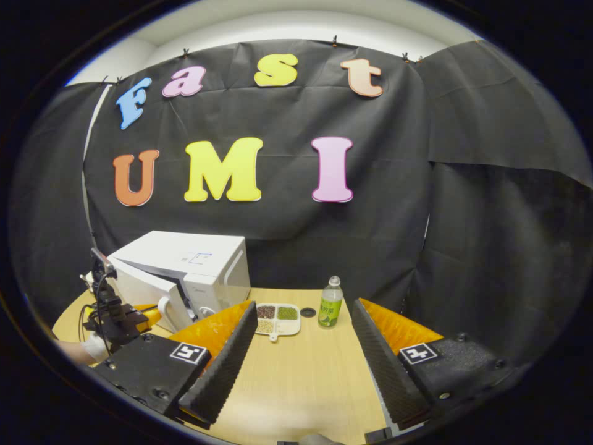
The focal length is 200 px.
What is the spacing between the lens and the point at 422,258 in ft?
2.555

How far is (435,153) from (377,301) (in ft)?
2.809

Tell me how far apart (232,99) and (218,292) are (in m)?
0.864

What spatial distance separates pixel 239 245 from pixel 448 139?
3.064 ft

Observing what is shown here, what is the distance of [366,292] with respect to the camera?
88.0cm

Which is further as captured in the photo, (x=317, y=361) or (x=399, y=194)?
(x=399, y=194)

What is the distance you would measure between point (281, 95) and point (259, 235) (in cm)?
70.7

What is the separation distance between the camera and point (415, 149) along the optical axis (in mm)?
695

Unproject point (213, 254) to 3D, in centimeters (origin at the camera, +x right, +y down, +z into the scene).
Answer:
(-24.7, 10.6, 54.6)

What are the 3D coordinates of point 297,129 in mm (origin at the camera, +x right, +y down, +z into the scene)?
(3, -436, 739)

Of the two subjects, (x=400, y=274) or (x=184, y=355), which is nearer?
(x=184, y=355)

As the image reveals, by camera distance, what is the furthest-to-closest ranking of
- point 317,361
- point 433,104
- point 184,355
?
point 433,104
point 317,361
point 184,355

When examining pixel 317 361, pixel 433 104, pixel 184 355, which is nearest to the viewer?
pixel 184 355

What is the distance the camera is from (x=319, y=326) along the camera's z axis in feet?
1.820

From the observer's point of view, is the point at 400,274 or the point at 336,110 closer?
the point at 336,110

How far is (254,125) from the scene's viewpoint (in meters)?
0.738

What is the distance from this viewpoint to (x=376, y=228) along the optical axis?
2.612ft

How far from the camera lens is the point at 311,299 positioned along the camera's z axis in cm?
73.0

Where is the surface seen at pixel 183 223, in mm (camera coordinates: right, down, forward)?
(-519, 2, 803)

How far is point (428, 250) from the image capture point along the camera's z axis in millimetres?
738

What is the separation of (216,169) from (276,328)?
28.75 inches

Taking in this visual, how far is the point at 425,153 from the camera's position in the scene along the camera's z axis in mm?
691

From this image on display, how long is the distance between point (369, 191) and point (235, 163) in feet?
1.877
